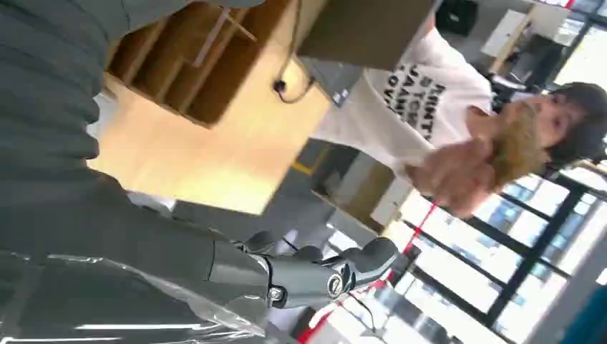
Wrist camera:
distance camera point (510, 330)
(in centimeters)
Roughly 374.7 cm.

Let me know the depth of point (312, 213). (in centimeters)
Roughly 323.5 cm.

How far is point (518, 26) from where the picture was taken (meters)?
Roughly 2.343 m.

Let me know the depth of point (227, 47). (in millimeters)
Roughly 317 mm.

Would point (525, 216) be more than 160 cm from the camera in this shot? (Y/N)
Y.

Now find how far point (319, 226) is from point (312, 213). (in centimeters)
Roughly 42.0 cm.

